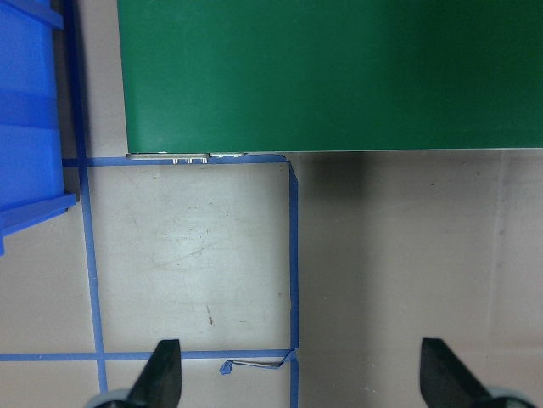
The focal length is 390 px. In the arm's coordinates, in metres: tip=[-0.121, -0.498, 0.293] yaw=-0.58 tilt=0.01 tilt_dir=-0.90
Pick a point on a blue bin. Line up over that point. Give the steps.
Blue bin: at (32, 197)
Where the gripper would land: (283, 224)
Gap right in the image ≈ -0.248 m
Gap up in the image ≈ 0.043 m
Image right, in the arm's axes = (cos(yaw), sin(yaw)) = (cos(-0.58), sin(-0.58)) = (0.836, -0.548)
Image up, in the arm's axes = (-sin(yaw), cos(yaw)) = (0.548, 0.836)
Move = gap right × image right + gap up × image up = -0.248 × (0.836, -0.548) + 0.043 × (0.548, 0.836) = (-0.184, 0.172) m
New position = tip + move = (-0.121, -0.498) + (-0.184, 0.172) = (-0.305, -0.326) m
Distance to move = √((-0.184)² + 0.172²) = 0.252 m
Lined up already (within 0.02 m)? 0.252 ≥ 0.02, so no
